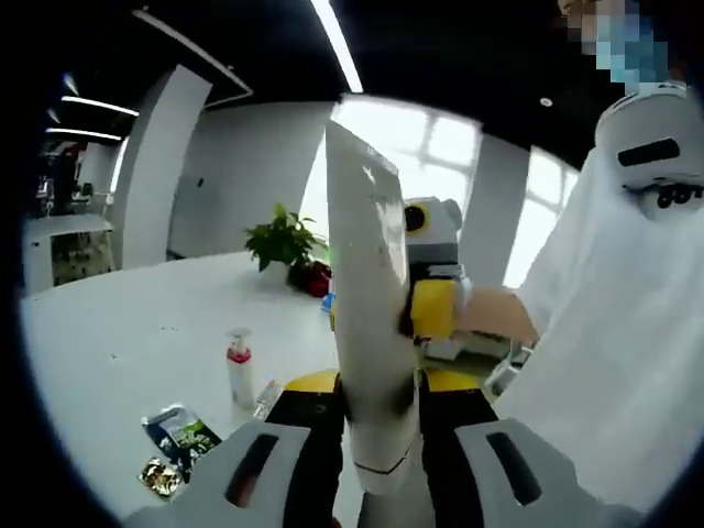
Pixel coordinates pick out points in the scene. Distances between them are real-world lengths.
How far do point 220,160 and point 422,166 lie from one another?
2528mm

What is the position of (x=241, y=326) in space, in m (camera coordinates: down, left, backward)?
(0.171, 0.408, -0.619)

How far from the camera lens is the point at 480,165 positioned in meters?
2.062

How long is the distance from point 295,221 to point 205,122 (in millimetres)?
3152

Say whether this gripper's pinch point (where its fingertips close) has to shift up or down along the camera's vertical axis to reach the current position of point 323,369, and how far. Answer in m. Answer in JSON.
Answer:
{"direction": "down", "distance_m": 0.204}

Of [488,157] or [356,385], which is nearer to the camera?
[356,385]

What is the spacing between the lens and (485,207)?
211.8 centimetres

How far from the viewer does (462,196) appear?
2.197 metres

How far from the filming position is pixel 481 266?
2.202m

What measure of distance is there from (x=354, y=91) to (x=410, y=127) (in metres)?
0.744

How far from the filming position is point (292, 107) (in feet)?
7.139

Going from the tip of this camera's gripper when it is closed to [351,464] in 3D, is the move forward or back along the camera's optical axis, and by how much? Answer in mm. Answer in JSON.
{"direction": "forward", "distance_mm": 166}

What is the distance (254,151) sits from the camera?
2259mm

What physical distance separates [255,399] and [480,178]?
247.8 centimetres

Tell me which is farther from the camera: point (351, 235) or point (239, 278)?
point (239, 278)

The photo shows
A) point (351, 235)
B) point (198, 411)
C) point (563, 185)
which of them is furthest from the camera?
point (563, 185)

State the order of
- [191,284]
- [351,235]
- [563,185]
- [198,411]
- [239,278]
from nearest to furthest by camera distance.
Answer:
[351,235] < [198,411] < [191,284] < [239,278] < [563,185]

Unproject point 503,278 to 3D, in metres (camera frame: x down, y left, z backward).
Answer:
(0.087, -1.361, -2.189)

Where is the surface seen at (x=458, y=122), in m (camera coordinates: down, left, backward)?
(-1.624, -0.923, -2.062)

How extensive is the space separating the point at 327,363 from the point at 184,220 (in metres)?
3.292

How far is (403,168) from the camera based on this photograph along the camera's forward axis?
7.256ft

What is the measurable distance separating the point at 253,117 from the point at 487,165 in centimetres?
287.7

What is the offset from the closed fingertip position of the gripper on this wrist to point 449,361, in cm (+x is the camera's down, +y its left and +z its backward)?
(87.3, -76.9, -203.6)

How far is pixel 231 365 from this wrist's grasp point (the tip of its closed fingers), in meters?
0.320

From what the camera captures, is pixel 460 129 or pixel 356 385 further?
pixel 460 129

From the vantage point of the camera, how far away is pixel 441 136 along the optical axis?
2113 mm

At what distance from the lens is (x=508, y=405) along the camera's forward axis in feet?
0.620
